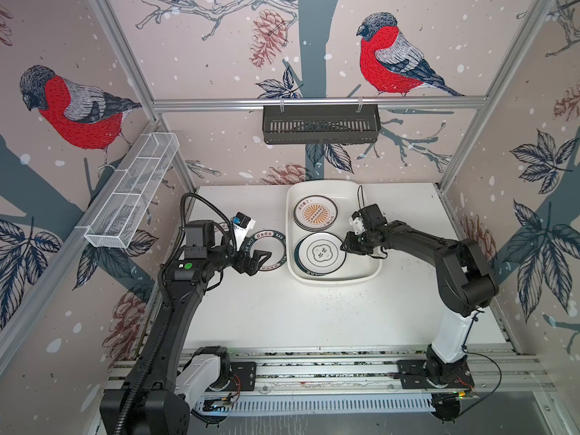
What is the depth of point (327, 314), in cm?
86.9
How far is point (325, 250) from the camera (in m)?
0.99
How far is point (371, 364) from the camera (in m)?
0.78
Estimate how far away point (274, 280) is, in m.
0.94
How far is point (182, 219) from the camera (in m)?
0.59
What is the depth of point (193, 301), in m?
0.51
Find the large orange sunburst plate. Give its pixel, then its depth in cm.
(312, 213), 110.5 cm
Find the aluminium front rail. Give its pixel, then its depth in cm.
(333, 366), 77.9 cm
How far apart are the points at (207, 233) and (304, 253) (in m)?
0.46
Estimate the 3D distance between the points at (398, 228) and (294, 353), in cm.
49.3
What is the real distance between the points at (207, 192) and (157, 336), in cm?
89.2
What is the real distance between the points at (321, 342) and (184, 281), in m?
0.50
